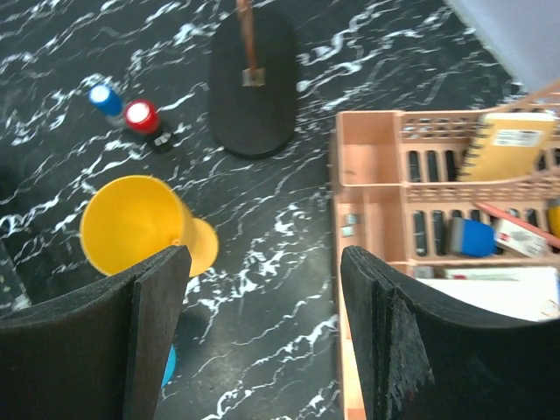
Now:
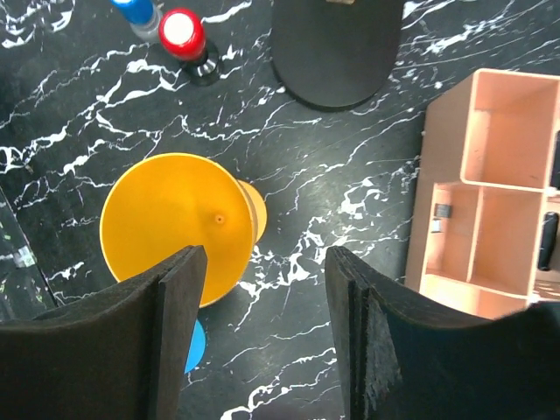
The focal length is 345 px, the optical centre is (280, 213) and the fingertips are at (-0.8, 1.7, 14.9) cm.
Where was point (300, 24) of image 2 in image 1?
[227, 102]
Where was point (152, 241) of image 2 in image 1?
[121, 262]
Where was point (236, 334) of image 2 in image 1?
[201, 346]
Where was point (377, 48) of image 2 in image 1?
[283, 111]
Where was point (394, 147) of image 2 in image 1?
[309, 178]
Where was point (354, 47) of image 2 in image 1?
[267, 113]
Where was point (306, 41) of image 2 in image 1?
[233, 113]
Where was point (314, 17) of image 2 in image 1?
[236, 97]
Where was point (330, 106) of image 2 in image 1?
[255, 154]
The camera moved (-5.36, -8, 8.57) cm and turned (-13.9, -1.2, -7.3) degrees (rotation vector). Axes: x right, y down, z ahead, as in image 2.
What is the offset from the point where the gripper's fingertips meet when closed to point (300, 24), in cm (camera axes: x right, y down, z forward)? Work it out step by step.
Match in image 1: (227, 102)
Lens distortion: small
Without the rotation = (227, 102) rotated by (13.9, 1.2, 7.3) degrees = (250, -6)
Parallax in x = 250 - 300 = -50 px
Pixels from centre = 250 - 280 = -30 px
Depth = (focal length × move right - pixels from centre × move ahead) / parallax = (345 × (-5.36) - (-30) × 8.57) / (-50) = (-1849.2 - (-257.1)) / (-50) = -1592.1 / (-50) = 31.8 cm
Right of the camera ≈ 1.8 cm
Down from the camera ≈ -17.6 cm
Offset = (right, down, depth) - fingertips = (1.8, -17.6, 31.8) - (-0.8, 1.7, 14.9) = (2.6, -19.3, 16.9) cm
Between the fingers? no
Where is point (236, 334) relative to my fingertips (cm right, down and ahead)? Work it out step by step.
Match in image 1: (201, 346)
Lens distortion: small
Without the rotation = (201, 346) rotated by (13.9, 1.2, 7.3) degrees = (203, 247)
Parallax in y = 247 - 334 = -87 px
Pixels from centre = 247 - 213 = 34 px
Depth = (focal length × move down - pixels from centre × move ahead) / parallax = (345 × (-8) - 34 × 8.57) / (-87) = (-2760 - 291.38) / (-87) = -3051.38 / (-87) = 35.1 cm
Right of the camera = (x - centre x) × depth / focal length = (236 - 280) × 35.1 / 345 = -4.5 cm
Down from the camera = (y - centre y) × depth / focal length = (334 - 213) × 35.1 / 345 = 12.3 cm
Offset = (right, down, depth) - fingertips = (-4.5, 12.3, 35.1) - (-0.8, 1.7, 14.9) = (-3.7, 10.6, 20.2) cm
Between the fingers? no
